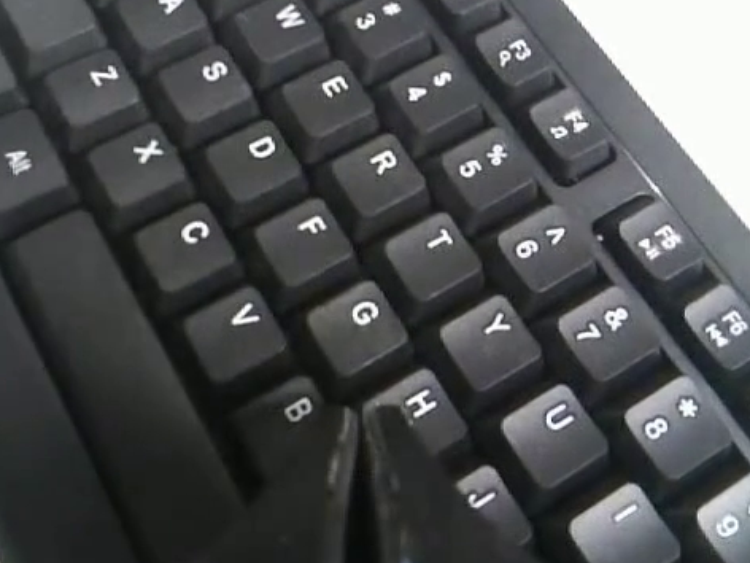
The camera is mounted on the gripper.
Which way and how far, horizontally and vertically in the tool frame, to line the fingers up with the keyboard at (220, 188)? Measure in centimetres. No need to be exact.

left by 2 centimetres and up by 4 centimetres

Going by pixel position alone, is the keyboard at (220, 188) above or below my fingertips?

above

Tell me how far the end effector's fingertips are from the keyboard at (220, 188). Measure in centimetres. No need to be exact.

approximately 6 centimetres

